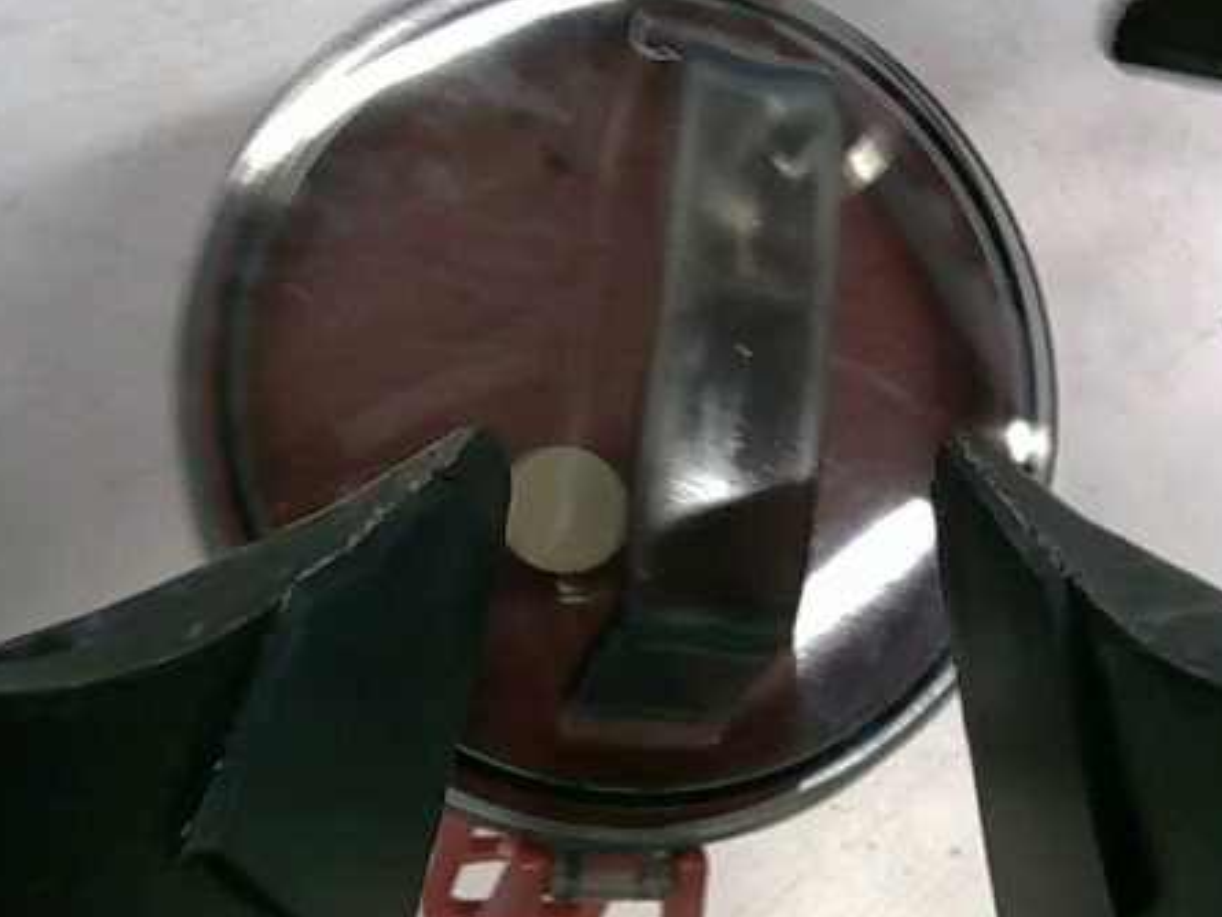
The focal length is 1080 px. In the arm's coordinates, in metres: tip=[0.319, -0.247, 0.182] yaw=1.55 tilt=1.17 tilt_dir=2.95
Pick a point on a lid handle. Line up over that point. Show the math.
Lid handle: at (753, 204)
Going straight down, the gripper lands at: (715, 458)
Error right in the picture ≈ 0.000 m
Error up in the picture ≈ 0.032 m
Picture right, in the arm's axes = (cos(yaw), sin(yaw)) = (cos(1.55), sin(1.55)) = (0.021, 1.000)
Picture up, in the arm's axes = (-sin(yaw), cos(yaw)) = (-1.000, 0.021)
Move = error right × picture right + error up × picture up = 0.000 × (0.021, 1.000) + 0.032 × (-1.000, 0.021) = (-0.032, 0.001) m
Goal = tip + move = (0.319, -0.247) + (-0.032, 0.001) = (0.287, -0.246) m
Distance to move = √((-0.032)² + 0.001²) = 0.032 m
Lined up to begin with (within 0.02 m)? 0.032 ≥ 0.02, so no
